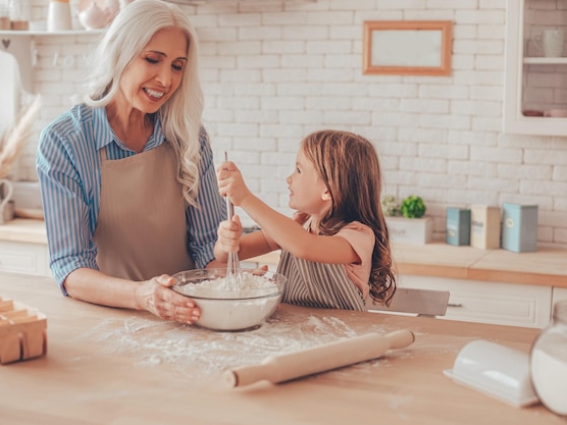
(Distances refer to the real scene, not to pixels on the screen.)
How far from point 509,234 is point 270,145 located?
1.37 m

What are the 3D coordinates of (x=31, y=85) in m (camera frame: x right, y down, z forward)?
(-1.52, -0.77, 4.81)

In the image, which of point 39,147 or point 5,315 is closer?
point 5,315

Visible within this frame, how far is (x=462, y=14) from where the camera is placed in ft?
13.1

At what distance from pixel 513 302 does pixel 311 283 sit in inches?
59.2

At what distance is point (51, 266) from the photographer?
7.76ft

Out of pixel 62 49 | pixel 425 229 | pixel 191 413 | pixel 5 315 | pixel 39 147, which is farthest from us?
pixel 62 49

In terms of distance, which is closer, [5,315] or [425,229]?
[5,315]

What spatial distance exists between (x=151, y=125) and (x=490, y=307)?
1.74 meters

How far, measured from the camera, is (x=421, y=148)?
13.6 feet

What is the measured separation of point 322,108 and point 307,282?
2.13 metres

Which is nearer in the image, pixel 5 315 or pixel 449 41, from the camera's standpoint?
pixel 5 315

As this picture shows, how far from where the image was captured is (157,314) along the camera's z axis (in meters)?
2.02

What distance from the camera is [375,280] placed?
248cm

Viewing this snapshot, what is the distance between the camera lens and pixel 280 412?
1475mm

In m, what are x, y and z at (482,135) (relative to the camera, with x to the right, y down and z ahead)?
(1.01, -0.39, 4.06)

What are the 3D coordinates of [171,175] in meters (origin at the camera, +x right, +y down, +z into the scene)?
(-0.37, -0.12, 2.66)

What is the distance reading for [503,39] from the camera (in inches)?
156

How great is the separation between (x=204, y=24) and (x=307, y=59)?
2.04 feet

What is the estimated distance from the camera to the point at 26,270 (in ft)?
13.9

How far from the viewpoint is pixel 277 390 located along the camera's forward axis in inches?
62.2

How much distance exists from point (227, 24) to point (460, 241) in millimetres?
1717

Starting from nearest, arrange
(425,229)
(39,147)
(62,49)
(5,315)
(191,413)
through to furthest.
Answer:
(191,413) → (5,315) → (39,147) → (425,229) → (62,49)
